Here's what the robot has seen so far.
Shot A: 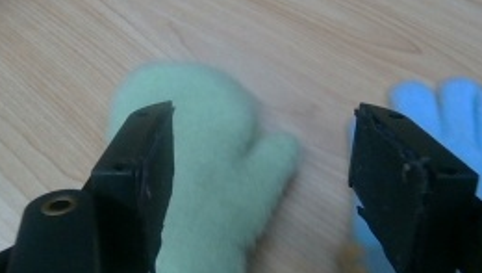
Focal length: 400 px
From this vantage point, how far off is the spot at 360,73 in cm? 20.7
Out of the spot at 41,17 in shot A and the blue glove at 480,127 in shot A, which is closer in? blue glove at 480,127 in shot A
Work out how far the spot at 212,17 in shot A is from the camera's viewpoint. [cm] 22.8
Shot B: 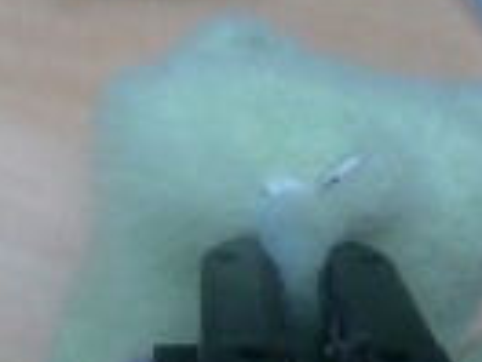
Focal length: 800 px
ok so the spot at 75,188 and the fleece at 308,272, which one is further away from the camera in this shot spot at 75,188
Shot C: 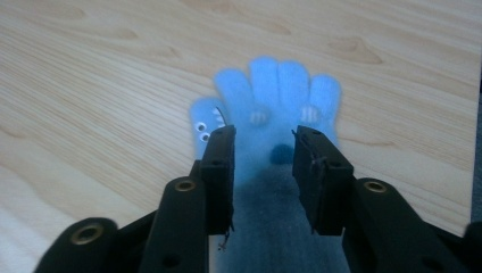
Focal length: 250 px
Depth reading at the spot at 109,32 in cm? 17.8
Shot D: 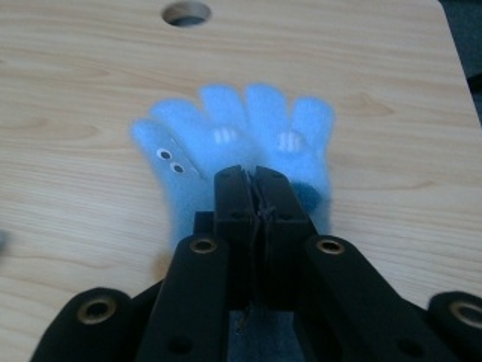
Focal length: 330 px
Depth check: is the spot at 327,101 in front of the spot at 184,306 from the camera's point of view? No.
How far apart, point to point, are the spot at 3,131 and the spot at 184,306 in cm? 24.7
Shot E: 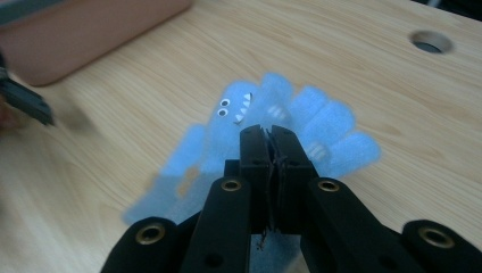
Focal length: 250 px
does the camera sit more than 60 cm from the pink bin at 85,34 No.
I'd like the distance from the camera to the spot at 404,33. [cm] 32.2
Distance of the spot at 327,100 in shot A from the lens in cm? 20.0
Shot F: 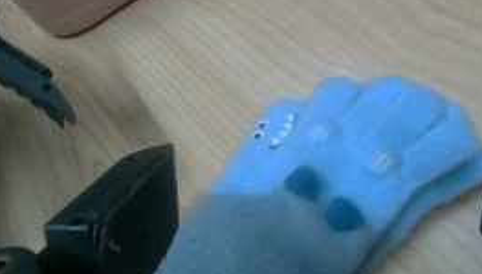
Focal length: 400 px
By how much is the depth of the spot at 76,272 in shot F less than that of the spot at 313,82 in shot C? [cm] 8.2
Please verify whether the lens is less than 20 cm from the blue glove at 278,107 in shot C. Yes.
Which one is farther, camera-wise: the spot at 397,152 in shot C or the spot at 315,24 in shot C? spot at 315,24 in shot C
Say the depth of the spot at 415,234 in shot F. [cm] 14.8
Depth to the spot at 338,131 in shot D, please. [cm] 24.2
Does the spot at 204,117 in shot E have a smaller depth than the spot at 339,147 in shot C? No.
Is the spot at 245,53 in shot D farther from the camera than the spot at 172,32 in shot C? Yes.
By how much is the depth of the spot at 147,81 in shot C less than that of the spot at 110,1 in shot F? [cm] 13.6
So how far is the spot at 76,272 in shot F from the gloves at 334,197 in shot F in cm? 9.6
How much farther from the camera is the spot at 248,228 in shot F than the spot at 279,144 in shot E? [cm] 4.7
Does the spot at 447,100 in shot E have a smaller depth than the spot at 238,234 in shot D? No.
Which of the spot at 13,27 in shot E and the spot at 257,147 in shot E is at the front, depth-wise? spot at 257,147 in shot E
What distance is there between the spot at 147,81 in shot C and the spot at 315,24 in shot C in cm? 13.1
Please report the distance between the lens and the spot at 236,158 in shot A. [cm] 16.6
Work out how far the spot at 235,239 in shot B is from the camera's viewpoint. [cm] 9.3
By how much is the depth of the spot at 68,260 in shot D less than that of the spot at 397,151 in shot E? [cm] 4.0
